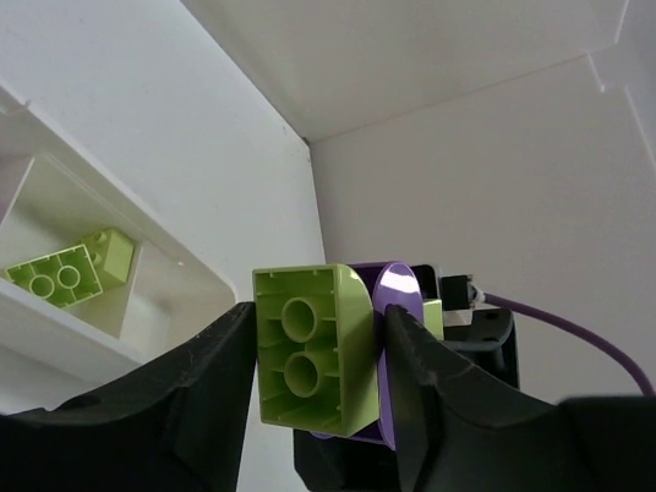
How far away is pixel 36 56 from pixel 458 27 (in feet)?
1.83

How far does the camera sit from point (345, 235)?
0.86 meters

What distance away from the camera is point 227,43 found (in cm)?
64.6

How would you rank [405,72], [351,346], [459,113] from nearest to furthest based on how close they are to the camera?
1. [351,346]
2. [405,72]
3. [459,113]

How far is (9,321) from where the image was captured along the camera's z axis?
0.23m

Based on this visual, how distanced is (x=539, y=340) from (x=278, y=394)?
2.161 ft

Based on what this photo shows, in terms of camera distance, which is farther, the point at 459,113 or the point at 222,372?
the point at 459,113

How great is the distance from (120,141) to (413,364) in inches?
14.56

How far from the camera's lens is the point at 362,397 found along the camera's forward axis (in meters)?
0.14

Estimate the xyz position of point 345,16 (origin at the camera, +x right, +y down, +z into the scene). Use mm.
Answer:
(24, -306, 646)

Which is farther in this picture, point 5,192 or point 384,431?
point 5,192

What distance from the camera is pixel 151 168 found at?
1.398 ft

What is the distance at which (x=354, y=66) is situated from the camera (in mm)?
742

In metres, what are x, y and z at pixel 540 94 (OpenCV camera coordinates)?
(0.358, -0.255, 0.797)

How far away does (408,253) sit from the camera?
0.81 metres

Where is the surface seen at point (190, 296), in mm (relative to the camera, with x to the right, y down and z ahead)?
(-109, 41, 383)

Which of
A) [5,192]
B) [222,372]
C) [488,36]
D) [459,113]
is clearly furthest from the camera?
[459,113]

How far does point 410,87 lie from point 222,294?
1.872 ft

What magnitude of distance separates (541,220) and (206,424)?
75.0 centimetres

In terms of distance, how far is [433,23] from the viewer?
2.232ft

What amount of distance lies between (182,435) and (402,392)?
2.07 inches

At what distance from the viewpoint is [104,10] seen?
42.1cm
